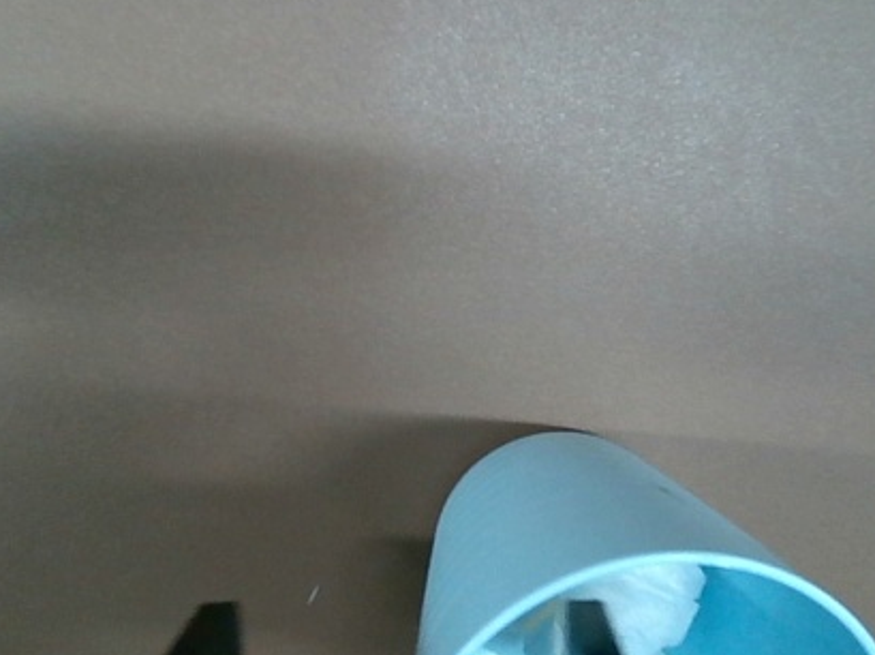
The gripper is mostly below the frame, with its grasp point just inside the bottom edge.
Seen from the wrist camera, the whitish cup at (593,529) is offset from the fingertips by 3.1 cm right.
